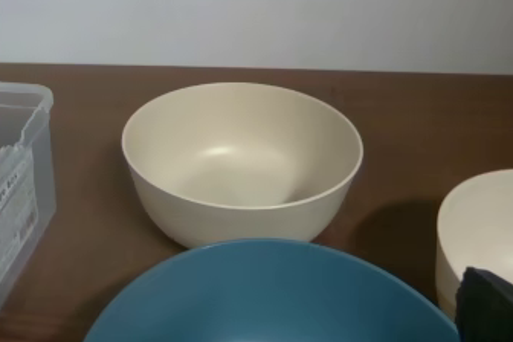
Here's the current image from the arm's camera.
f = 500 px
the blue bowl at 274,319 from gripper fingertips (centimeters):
19
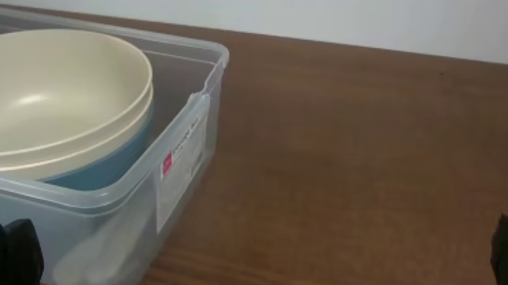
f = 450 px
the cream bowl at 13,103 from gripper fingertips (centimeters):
35
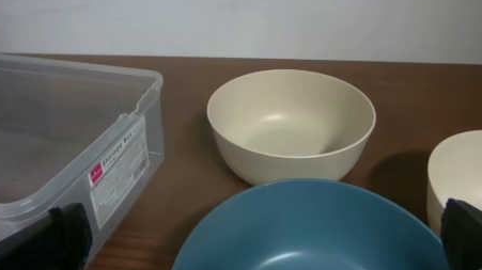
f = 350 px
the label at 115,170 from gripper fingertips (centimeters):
21
